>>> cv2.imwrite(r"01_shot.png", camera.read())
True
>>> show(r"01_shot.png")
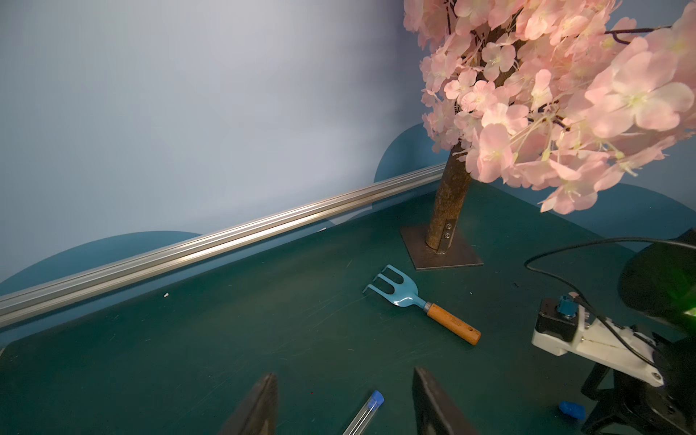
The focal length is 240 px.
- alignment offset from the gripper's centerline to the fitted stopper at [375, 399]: 40 millimetres to the right, 225 millimetres down
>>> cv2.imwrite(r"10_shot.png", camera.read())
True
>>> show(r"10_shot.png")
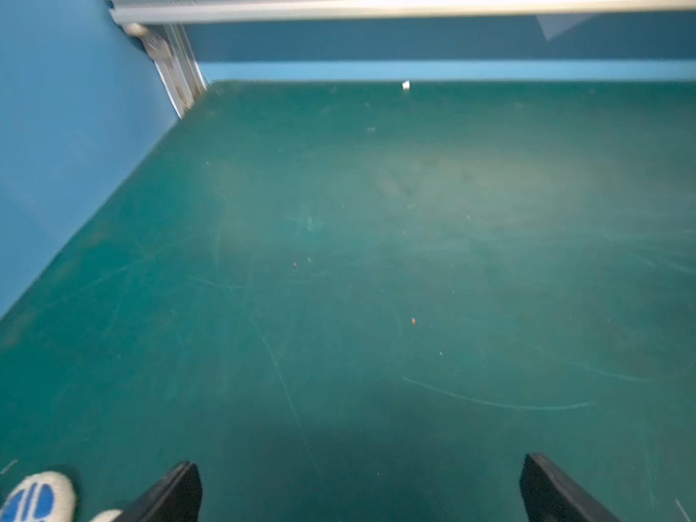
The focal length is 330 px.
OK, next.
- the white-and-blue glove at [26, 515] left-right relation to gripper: left
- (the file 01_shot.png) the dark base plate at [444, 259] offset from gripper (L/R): 200 millimetres to the right
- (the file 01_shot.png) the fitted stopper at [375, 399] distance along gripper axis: 124 millimetres
